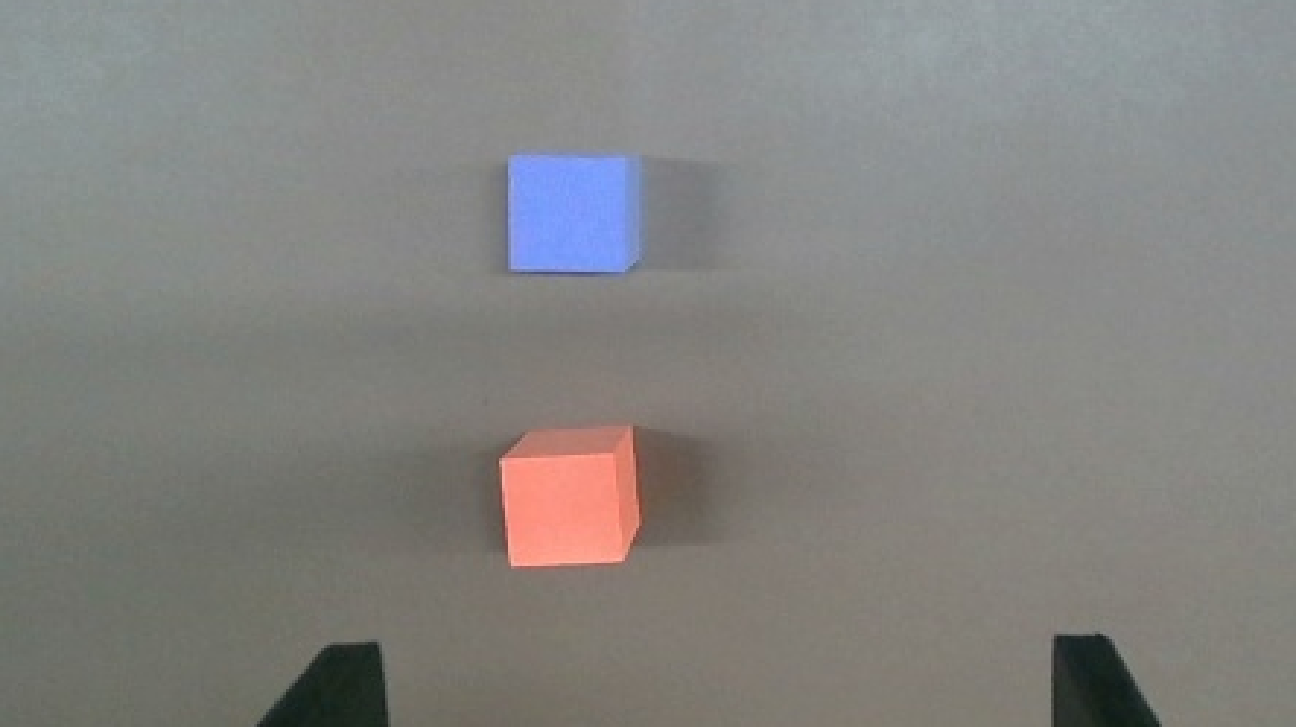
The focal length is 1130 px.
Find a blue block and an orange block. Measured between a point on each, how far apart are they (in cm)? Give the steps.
Blue block: at (570, 199), depth ≈ 58.8 cm
Orange block: at (570, 477), depth ≈ 60.0 cm
Difference in the image plane ≈ 14.7 cm
Depth difference = 60.0 − 58.8 = 1.2 cm
Total distance = √(difference in the image plane² + depth difference²) = √(14.7² + 1.2²) = 14.7 cm
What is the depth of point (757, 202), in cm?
64.5
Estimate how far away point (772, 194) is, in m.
0.64
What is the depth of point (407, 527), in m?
0.67
